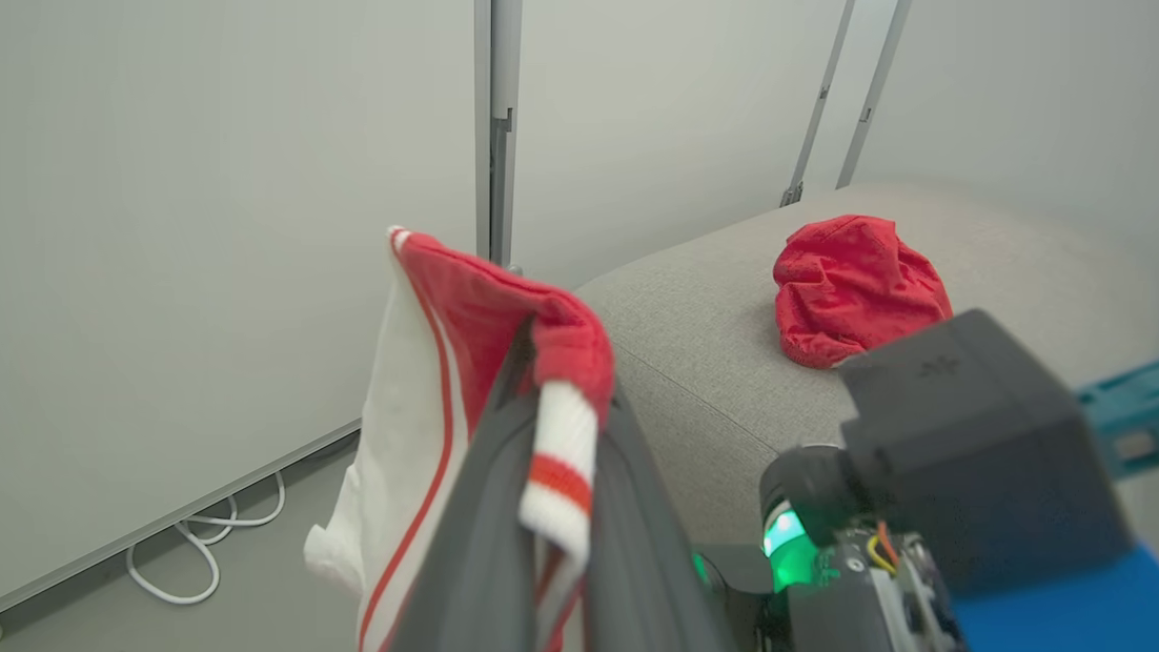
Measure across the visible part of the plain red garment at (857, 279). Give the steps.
Real size ≈ 15.2 cm
Edges: (776, 313), (919, 254)
Apparent size = sqrt((919 - 776)^2 + (313 - 254)^2) = 155 px
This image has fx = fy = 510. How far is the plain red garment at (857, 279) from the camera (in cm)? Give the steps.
Distance = focal length * real size / apparent size = 510 * 15.2 / 155 = 50.0 cm
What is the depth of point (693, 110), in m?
1.03
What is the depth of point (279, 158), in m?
0.54
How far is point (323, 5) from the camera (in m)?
0.52
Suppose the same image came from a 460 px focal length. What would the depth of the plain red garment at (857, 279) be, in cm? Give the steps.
Distance = focal length * real size / apparent size = 460 * 15.2 / 155 = 45.1 cm
